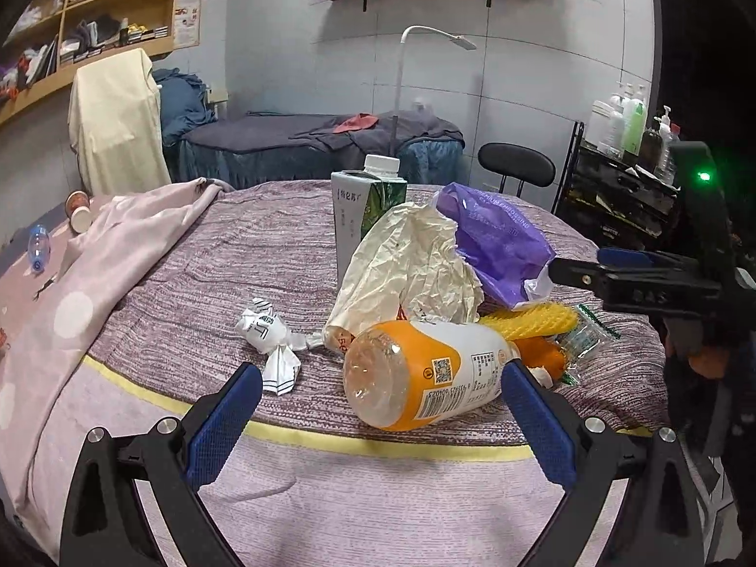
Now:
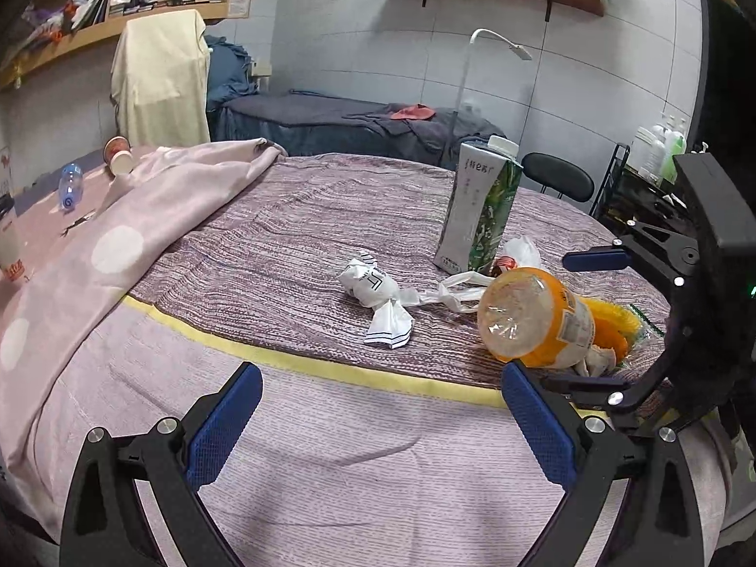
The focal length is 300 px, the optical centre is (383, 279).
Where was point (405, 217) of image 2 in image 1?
[321, 246]
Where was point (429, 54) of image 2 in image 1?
[375, 58]
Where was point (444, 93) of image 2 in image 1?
[394, 95]
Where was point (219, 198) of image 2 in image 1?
[157, 250]
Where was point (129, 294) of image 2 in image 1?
[87, 354]
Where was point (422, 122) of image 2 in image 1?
[365, 132]
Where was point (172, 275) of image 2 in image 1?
[117, 334]
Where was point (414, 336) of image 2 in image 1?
[302, 380]
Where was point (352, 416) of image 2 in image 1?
[237, 460]
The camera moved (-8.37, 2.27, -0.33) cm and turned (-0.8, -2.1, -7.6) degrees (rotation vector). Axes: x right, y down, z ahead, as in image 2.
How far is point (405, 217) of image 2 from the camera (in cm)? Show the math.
Same point in image 1: (321, 246)
Lens distortion: small
Corrected for the turn = (321, 246) rotated by (0.8, 2.1, 7.6) degrees = (337, 235)
Parallax in x = 337 - 405 = -68 px
Pixels from centre = 337 - 383 = -46 px
Depth = (focal length × move right - pixels from centre × move ahead) / parallax = (300 × (-8.37) - (-46) × (-0.33)) / (-68) = (-2511 - 15.18) / (-68) = -2526.18 / (-68) = 37.1 cm
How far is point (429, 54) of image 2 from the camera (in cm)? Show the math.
Same point in image 1: (375, 58)
Lens distortion: too large to triangulate
Depth ≈ 124.6 cm
